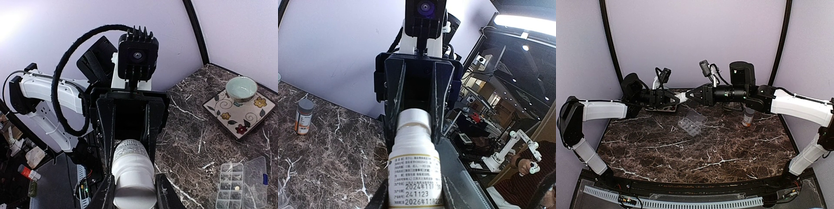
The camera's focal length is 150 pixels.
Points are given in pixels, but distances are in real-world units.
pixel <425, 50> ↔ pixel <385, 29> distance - 22.2 in
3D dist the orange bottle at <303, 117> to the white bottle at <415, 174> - 17.0 in
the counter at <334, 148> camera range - 17.2 in
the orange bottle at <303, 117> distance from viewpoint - 14.1 in
